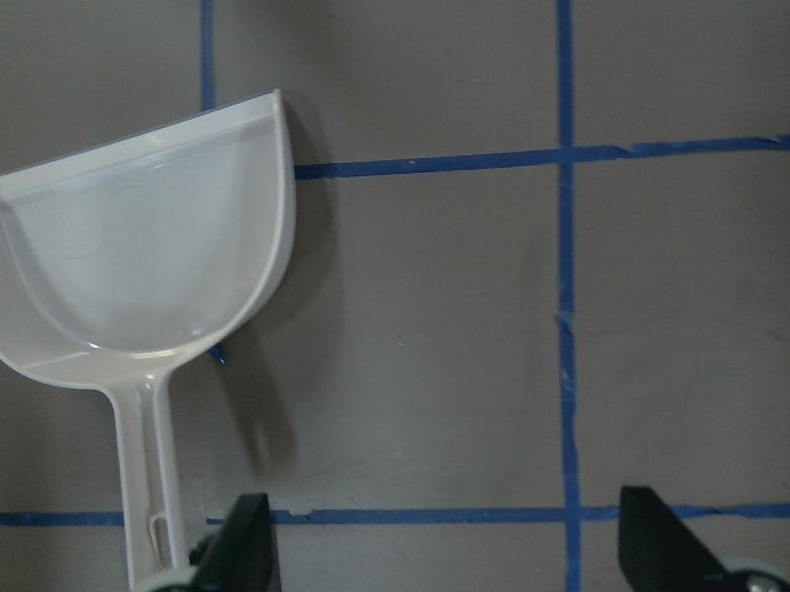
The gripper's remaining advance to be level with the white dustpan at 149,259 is 26.7 centimetres.
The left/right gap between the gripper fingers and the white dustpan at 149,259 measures 19.4 centimetres to the left.
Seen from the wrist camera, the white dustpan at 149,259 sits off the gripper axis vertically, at 5.5 centimetres up.
